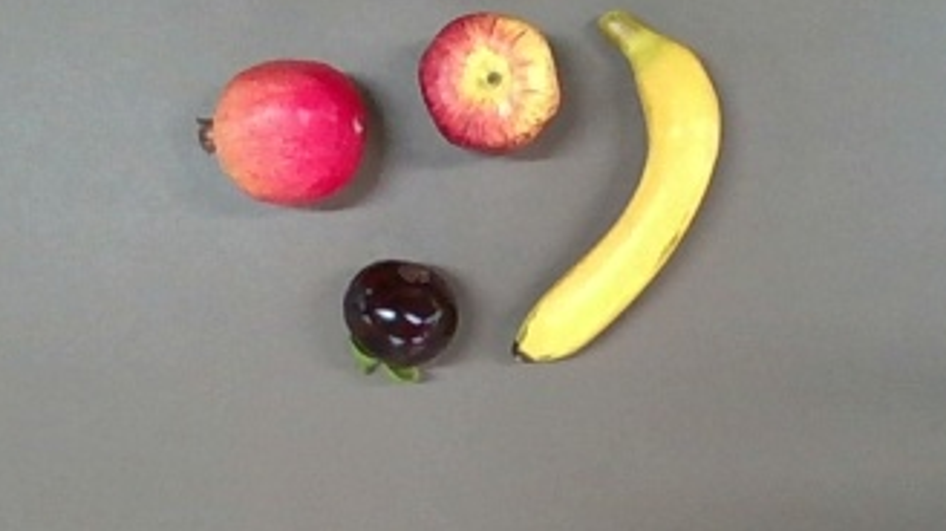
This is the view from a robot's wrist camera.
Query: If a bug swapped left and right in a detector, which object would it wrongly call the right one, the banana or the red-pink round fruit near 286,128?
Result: The red-pink round fruit.
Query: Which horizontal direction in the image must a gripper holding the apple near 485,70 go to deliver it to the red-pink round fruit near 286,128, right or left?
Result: Left.
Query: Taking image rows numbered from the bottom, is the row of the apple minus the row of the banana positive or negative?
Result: Positive.
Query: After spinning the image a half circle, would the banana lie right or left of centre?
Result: Left.
